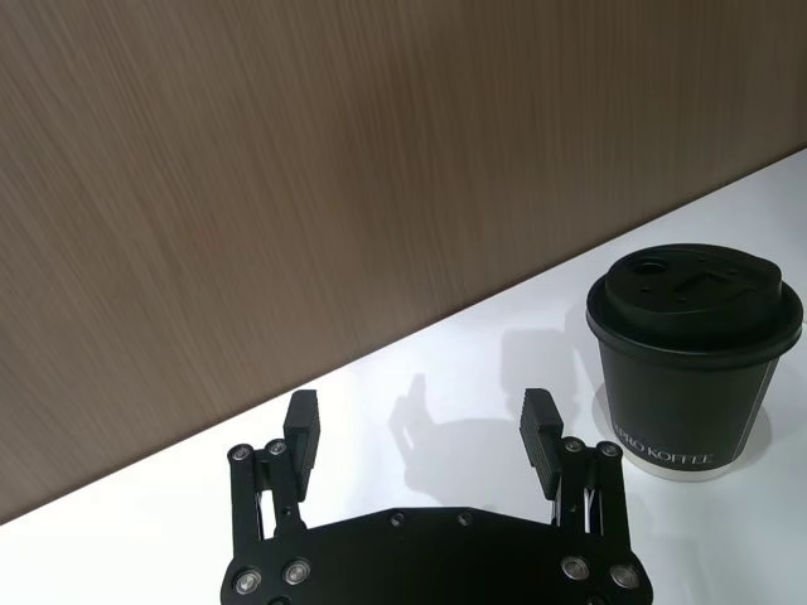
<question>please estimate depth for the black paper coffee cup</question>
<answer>201 mm</answer>
